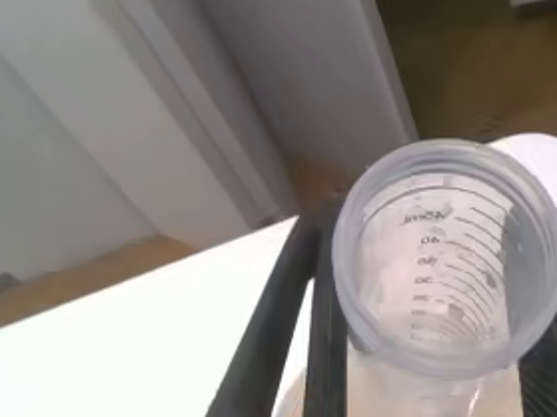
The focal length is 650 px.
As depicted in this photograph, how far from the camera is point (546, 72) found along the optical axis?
1.269m

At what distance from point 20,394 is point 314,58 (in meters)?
0.847

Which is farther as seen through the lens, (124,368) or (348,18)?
(348,18)

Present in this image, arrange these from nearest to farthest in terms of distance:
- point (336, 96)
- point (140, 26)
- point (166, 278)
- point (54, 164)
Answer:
point (166, 278), point (140, 26), point (336, 96), point (54, 164)

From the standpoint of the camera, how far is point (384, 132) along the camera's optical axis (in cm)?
113.5

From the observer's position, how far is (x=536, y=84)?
49.68 inches

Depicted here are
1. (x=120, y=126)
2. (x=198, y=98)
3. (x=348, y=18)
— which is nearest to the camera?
(x=198, y=98)

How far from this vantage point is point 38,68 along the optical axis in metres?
1.071

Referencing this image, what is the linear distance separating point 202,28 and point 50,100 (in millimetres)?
307

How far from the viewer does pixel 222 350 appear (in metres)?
0.299

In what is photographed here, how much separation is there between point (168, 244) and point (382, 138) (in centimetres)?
53.2

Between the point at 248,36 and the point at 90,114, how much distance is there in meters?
0.289

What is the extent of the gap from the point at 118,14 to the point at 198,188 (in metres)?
0.332

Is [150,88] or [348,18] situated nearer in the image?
[150,88]

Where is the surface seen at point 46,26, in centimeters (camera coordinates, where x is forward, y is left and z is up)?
(91.6, 29.6, 23.5)

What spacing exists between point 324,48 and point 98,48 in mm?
353

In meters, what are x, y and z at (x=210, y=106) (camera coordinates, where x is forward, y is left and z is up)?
(0.918, 0.087, 0.137)

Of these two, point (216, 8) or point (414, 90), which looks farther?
point (414, 90)

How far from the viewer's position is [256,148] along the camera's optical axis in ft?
3.605

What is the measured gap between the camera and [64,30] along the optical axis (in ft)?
2.922

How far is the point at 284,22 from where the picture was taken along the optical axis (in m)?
1.055

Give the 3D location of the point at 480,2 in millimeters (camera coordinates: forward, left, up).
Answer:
(1473, -466, 473)

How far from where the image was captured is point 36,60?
1.044m
